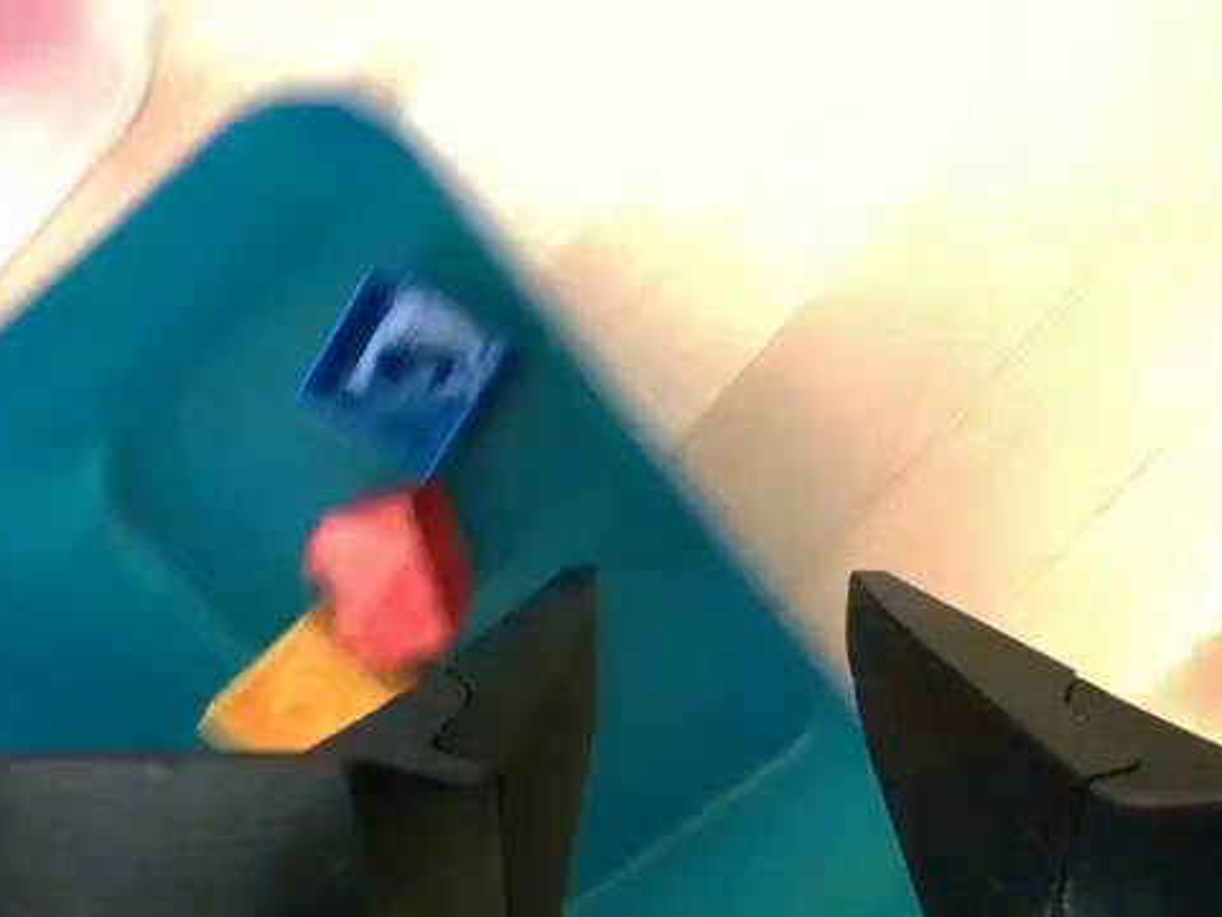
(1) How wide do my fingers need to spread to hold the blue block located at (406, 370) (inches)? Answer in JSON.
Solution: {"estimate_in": 1.3}
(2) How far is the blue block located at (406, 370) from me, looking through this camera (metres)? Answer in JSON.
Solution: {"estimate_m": 0.171}
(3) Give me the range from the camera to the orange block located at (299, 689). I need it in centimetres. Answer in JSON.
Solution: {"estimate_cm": 18.0}
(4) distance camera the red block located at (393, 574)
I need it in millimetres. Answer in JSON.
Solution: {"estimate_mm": 167}
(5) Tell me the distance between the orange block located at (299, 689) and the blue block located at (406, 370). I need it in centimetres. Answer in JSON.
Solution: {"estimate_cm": 7.4}
